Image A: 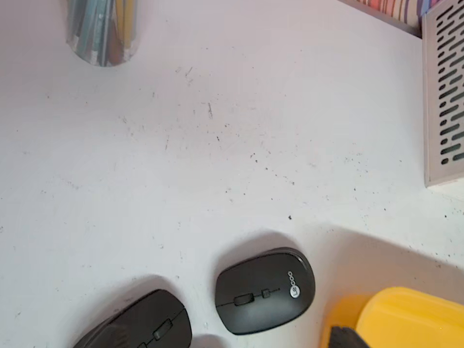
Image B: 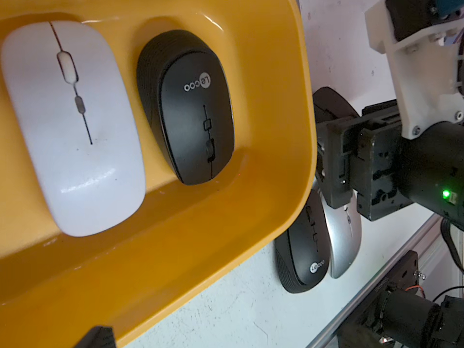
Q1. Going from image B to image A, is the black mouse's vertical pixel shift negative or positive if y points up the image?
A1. negative

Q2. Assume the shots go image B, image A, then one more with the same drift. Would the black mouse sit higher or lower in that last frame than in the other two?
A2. lower

